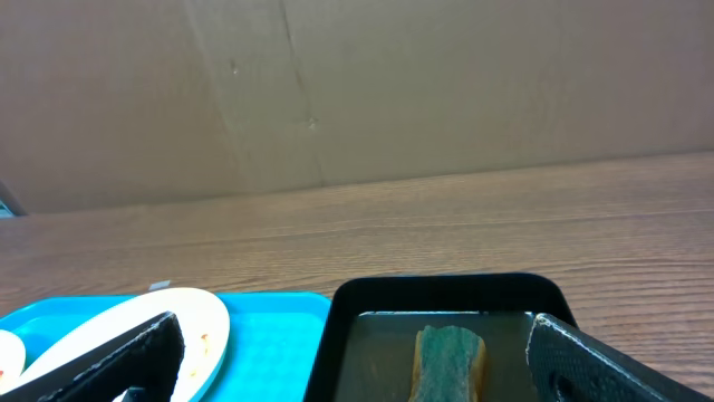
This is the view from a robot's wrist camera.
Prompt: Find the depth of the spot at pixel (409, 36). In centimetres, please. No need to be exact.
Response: Maybe 52cm.

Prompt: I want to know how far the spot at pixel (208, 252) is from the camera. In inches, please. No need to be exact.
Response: Roughly 20in.

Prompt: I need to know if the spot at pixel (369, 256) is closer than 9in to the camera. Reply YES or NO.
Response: NO

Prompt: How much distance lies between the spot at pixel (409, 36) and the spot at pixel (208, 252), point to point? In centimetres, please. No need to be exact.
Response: Around 43cm.

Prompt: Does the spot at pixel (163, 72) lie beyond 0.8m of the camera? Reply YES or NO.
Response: NO

